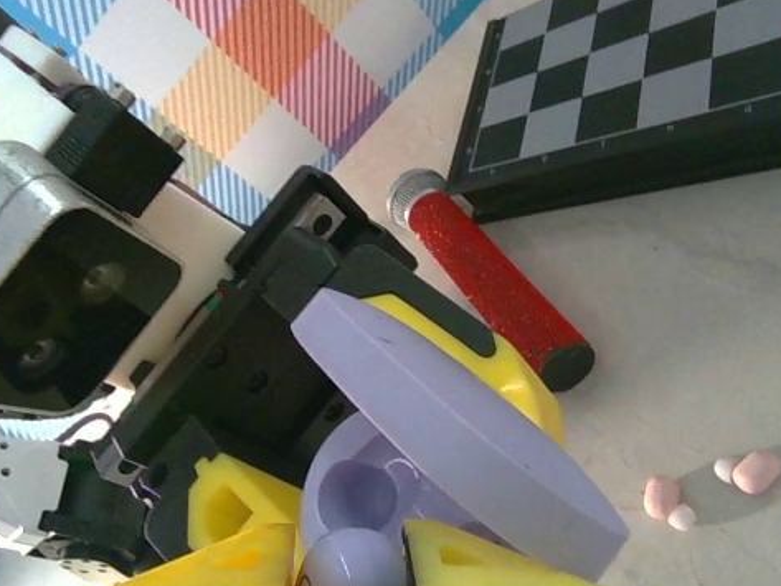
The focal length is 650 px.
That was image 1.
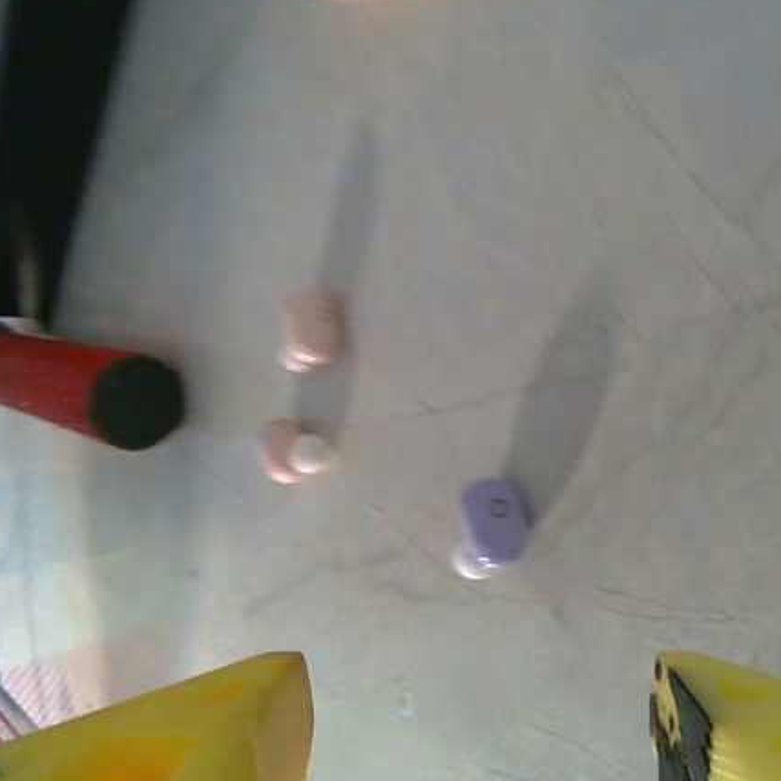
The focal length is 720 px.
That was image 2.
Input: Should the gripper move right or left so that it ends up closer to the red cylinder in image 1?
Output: Right
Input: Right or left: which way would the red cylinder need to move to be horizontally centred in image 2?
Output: Right
